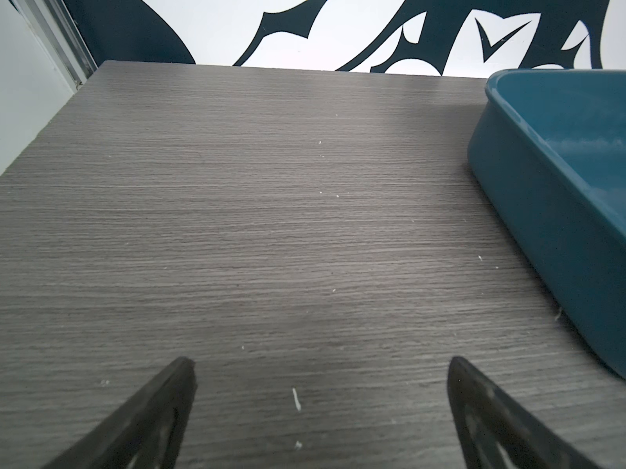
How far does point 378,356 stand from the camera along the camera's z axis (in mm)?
157

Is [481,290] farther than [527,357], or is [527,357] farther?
[481,290]

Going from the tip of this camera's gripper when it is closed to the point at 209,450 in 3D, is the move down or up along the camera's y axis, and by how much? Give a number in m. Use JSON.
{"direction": "down", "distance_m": 0.048}

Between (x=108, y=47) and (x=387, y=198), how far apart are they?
16.96 inches

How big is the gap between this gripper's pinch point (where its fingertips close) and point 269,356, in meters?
0.063

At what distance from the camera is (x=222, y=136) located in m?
0.274

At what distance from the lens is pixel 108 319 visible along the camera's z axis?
0.158 meters

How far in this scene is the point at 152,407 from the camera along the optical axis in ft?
0.255

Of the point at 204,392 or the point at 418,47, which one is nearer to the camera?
the point at 204,392

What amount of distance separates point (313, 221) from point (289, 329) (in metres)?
0.084

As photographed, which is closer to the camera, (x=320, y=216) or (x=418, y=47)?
(x=320, y=216)

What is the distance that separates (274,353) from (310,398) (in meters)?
0.029

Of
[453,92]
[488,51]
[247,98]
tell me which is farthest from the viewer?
[488,51]

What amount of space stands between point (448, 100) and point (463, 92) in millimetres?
37

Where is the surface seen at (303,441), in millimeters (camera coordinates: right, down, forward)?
(-5, 95, 131)

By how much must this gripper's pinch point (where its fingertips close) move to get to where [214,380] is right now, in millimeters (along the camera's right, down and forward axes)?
(-53, 26, 47)

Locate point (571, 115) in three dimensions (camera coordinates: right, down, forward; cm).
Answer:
(25.9, -11.2, 26.1)

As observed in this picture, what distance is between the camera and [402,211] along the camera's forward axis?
0.742 ft

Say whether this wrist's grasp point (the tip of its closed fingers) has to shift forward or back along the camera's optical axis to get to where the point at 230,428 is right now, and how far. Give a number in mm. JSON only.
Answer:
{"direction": "forward", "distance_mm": 35}

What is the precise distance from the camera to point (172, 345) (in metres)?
0.152

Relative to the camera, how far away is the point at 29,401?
132mm

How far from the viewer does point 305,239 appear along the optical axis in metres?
0.201

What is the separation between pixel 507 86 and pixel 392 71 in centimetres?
22.4

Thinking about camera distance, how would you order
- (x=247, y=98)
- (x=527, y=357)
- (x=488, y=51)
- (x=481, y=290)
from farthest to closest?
1. (x=488, y=51)
2. (x=247, y=98)
3. (x=481, y=290)
4. (x=527, y=357)

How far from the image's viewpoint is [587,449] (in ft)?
0.453

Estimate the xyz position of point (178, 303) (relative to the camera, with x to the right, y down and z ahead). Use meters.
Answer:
(-0.085, 0.040, 0.166)

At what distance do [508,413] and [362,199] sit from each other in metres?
0.178
